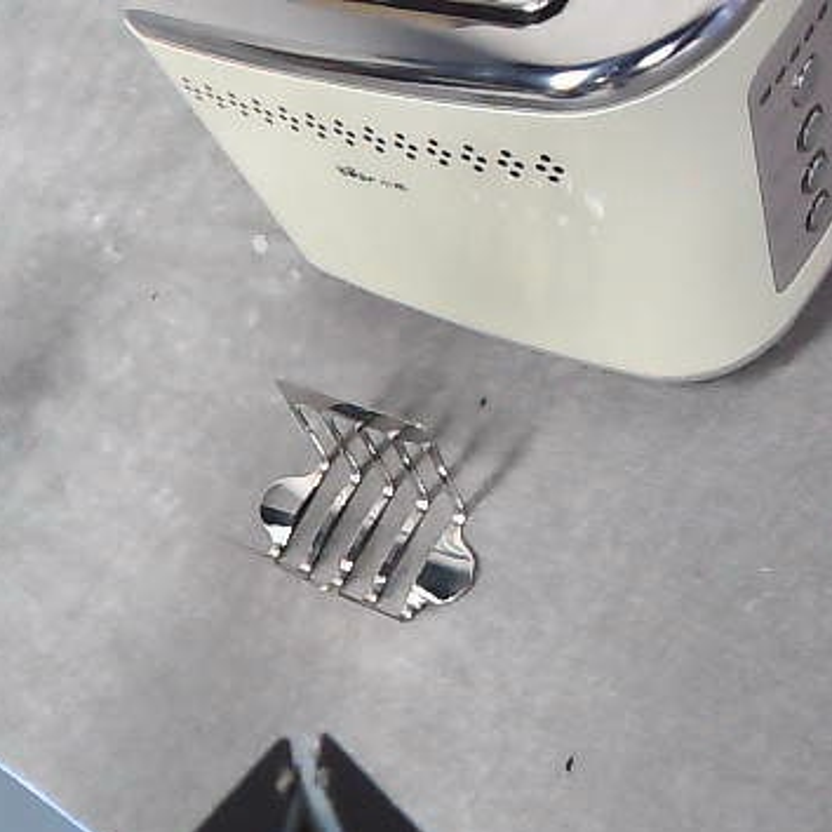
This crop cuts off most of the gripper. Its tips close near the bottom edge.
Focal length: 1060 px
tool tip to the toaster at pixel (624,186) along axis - 22.9 cm
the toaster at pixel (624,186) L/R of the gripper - right
